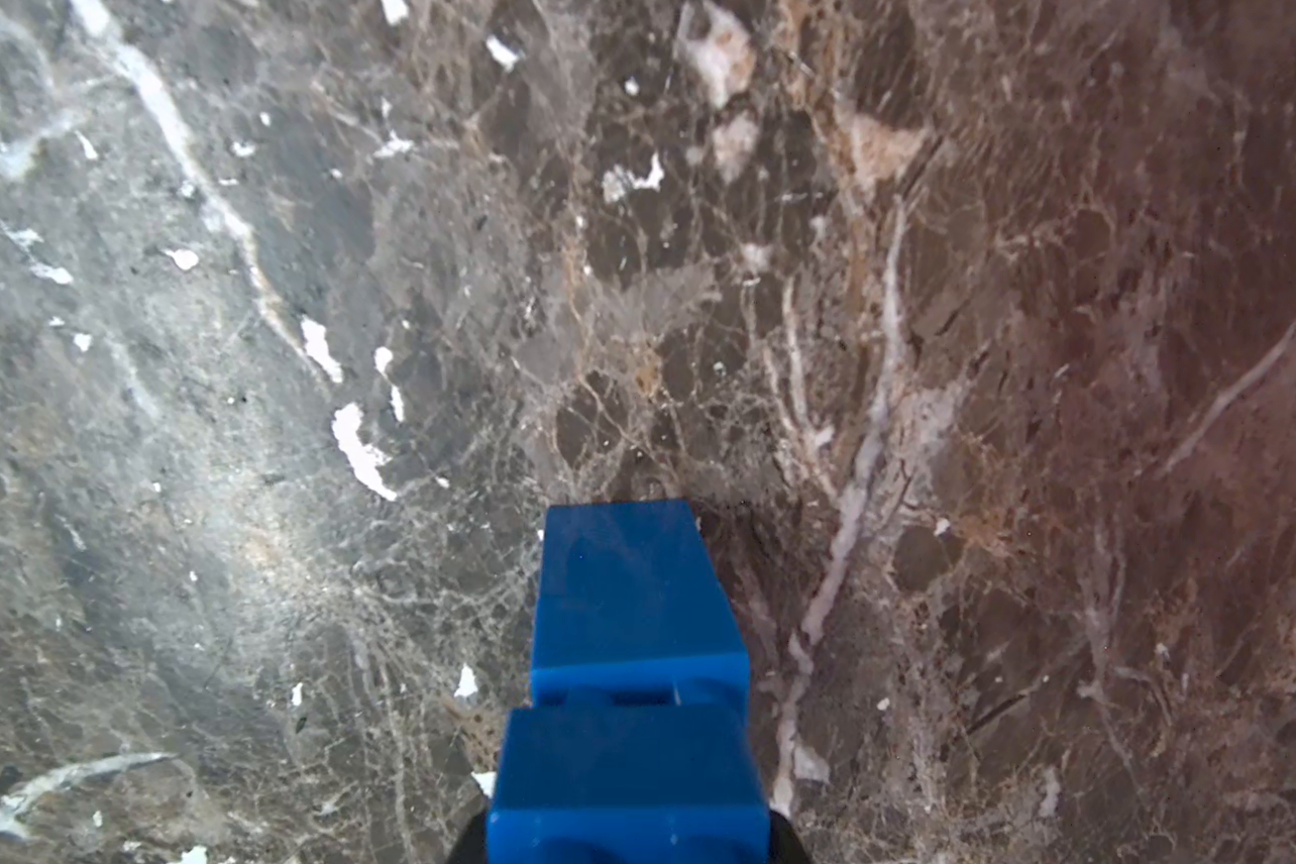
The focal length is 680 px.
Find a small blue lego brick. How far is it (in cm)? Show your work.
Location: (636, 634)
Opposite edges: (538, 596), (730, 610)
Size in pixels = sqrt((730 - 538)^2 + (610 - 596)^2) = 193 px
Actual size: about 3.2 cm
Depth = focal length * actual size / size in pixels = 680 * 3.2 / 193 = 11.3 cm
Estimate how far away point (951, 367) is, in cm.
14.7
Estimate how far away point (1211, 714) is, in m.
0.18
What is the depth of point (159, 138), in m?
0.12
